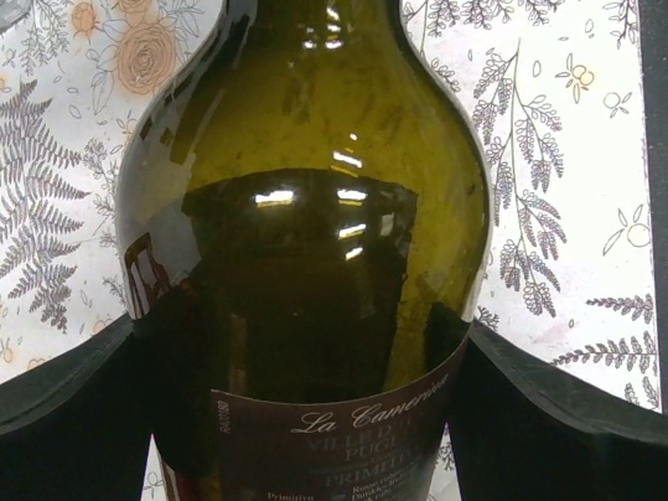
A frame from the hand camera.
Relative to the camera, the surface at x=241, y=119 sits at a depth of 80 mm.
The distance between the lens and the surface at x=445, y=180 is 86 mm.
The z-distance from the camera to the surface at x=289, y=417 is 89 mm.
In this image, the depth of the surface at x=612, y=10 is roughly 206 mm.
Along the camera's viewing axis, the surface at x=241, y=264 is 80 mm out.
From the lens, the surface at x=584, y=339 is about 207 mm away.
